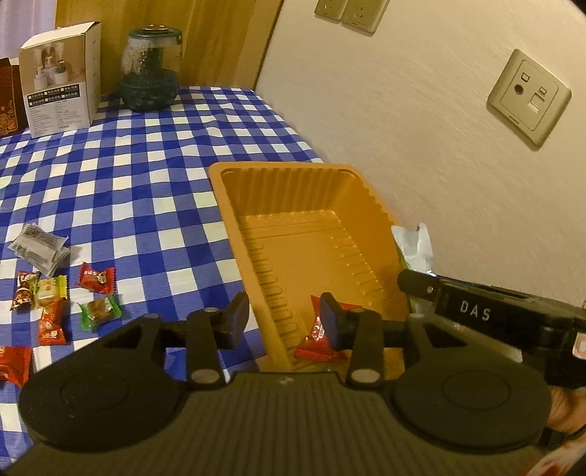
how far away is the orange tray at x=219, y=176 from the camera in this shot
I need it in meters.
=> Roughly 0.287 m.
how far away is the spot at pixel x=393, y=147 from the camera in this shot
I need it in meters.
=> Roughly 0.373 m.
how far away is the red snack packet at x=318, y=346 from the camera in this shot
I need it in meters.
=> Roughly 0.241 m.
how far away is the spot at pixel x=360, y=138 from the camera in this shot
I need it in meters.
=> Roughly 0.424 m.
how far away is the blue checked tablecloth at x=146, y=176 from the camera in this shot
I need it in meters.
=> Roughly 0.347 m.
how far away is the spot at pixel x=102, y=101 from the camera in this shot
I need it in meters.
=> Roughly 0.445 m.
